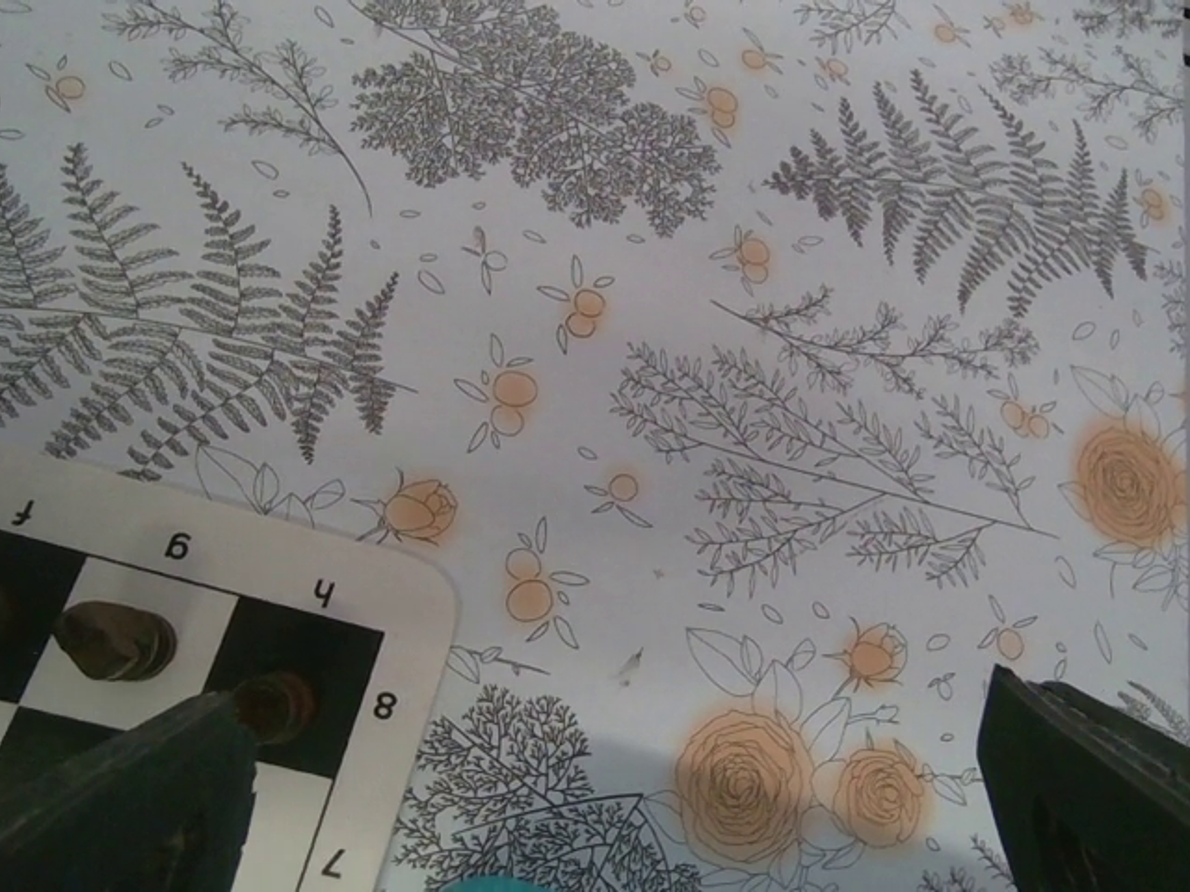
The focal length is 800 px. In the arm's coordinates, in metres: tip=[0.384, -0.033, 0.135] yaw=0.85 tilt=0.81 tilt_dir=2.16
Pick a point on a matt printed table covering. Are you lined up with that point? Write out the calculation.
Matt printed table covering: pixel (662, 279)
Where the gripper would land, going straight down: (516, 728)
Offset right in the image ≈ 0.040 m
Offset up in the image ≈ 0.136 m
Image right, in the arm's axes = (cos(yaw), sin(yaw)) = (cos(0.85), sin(0.85)) = (0.660, 0.751)
Image up, in the arm's axes = (-sin(yaw), cos(yaw)) = (-0.751, 0.660)
Move = offset right · image right + offset up · image up = 0.040 · (0.660, 0.751) + 0.136 · (-0.751, 0.660) = (-0.076, 0.120) m
Target = tip + move = (0.384, -0.033) + (-0.076, 0.120) = (0.308, 0.087) m
Length of the move = √((-0.076)² + 0.120²) = 0.142 m
Lined up (within 0.02 m)? 0.142 ≥ 0.02, so no
